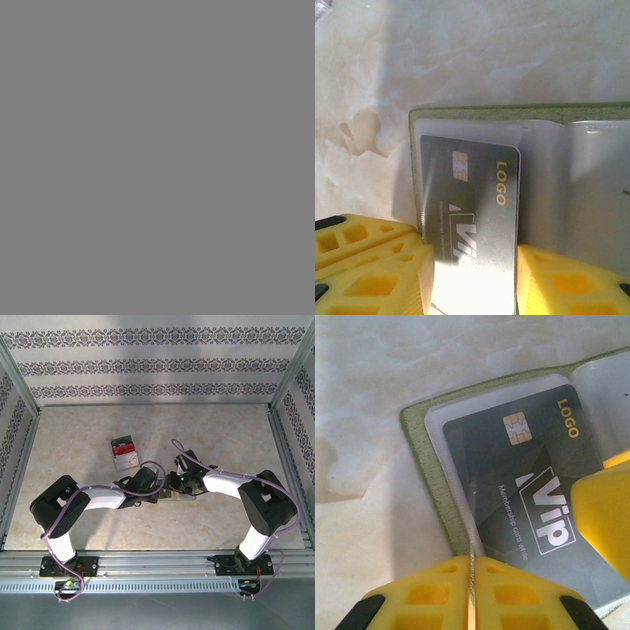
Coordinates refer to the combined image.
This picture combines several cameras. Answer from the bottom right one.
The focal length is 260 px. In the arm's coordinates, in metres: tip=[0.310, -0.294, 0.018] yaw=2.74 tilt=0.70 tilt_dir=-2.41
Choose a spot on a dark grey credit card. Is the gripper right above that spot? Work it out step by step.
Dark grey credit card: at (527, 473)
Going straight down, the gripper lands at: (468, 566)
Offset right in the picture ≈ 0.020 m
Offset up in the picture ≈ 0.036 m
Picture right, in the arm's axes = (cos(yaw), sin(yaw)) = (cos(2.74), sin(2.74)) = (-0.920, 0.391)
Picture up, in the arm's axes = (-sin(yaw), cos(yaw)) = (-0.391, -0.920)
Move = offset right × picture right + offset up × picture up = 0.020 × (-0.920, 0.391) + 0.036 × (-0.391, -0.920) = (-0.032, -0.025) m
Target = tip + move = (0.310, -0.294) + (-0.032, -0.025) = (0.278, -0.319) m
Length of the move = √((-0.032)² + (-0.025)²) = 0.041 m
Lined up (within 0.02 m)? 0.041 ≥ 0.02, so no
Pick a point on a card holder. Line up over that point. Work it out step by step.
Card holder: at (416, 440)
Going straight down, the gripper lands at: (468, 566)
Offset right in the picture ≈ -0.021 m
Offset up in the picture ≈ 0.047 m
Picture right, in the arm's axes = (cos(yaw), sin(yaw)) = (cos(2.74), sin(2.74)) = (-0.920, 0.391)
Picture up, in the arm's axes = (-sin(yaw), cos(yaw)) = (-0.391, -0.920)
Move = offset right × picture right + offset up × picture up = -0.021 × (-0.920, 0.391) + 0.047 × (-0.391, -0.920) = (0.001, -0.051) m
Target = tip + move = (0.310, -0.294) + (0.001, -0.051) = (0.311, -0.345) m
Length of the move = √(0.001² + (-0.051)²) = 0.051 m
Lined up already (within 0.02 m)? 0.051 ≥ 0.02, so no
